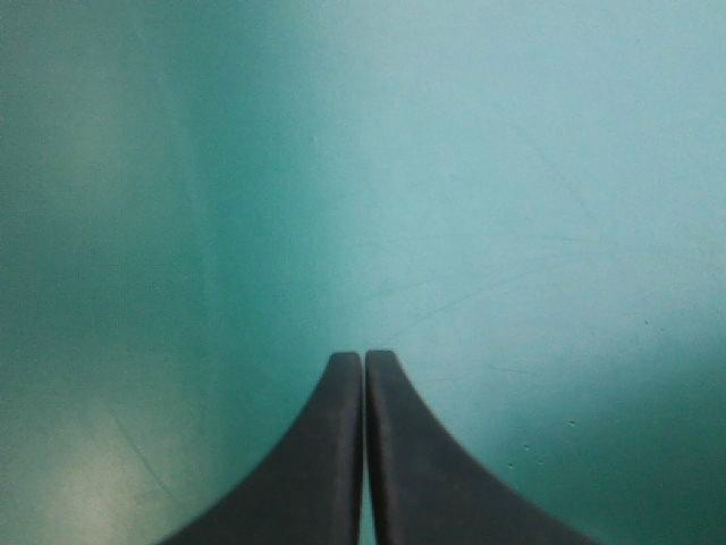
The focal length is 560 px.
<question>Which of pixel [82, 59] and pixel [28, 468] is at the greater distance from the camera?</question>
<answer>pixel [82, 59]</answer>
<question>Checking: how far is pixel [503, 412] from my camera right now?</question>
<answer>30.9 centimeters</answer>
<question>Which one is more distant from the lens: pixel [494, 156] or pixel [161, 461]?</question>
<answer>pixel [494, 156]</answer>
<question>How far away from the viewer does pixel [67, 271] sit?</question>
<answer>31.5 centimeters</answer>
<question>Estimate, in the real 3D scene, the distance from pixel [161, 461] to pixel [494, 156].</question>
<answer>25.5 centimeters</answer>
<question>Depth to pixel [101, 248], please.</question>
<answer>31.9 centimeters</answer>
